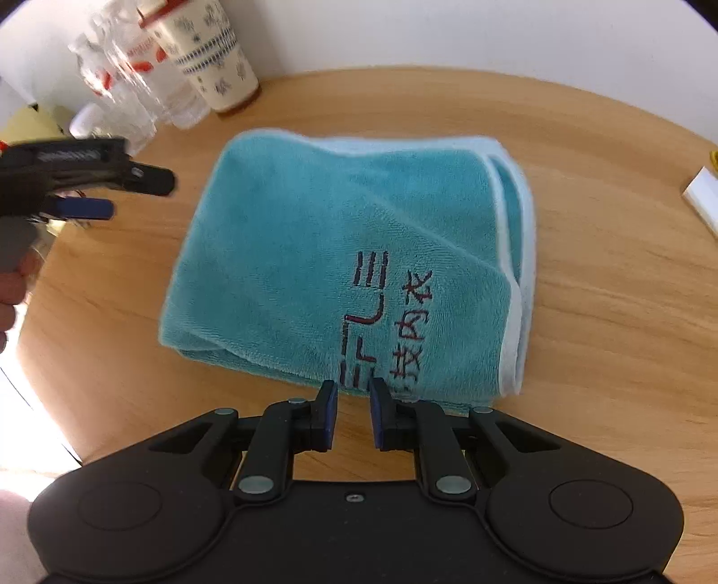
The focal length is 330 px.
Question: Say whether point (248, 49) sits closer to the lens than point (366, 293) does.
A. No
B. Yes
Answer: A

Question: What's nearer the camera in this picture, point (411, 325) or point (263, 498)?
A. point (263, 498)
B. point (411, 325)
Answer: A

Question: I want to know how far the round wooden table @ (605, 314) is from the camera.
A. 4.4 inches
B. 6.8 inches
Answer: B

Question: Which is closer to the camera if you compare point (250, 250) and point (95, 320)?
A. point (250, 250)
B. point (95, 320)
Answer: A

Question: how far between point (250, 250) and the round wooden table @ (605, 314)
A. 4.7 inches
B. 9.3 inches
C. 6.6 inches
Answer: B

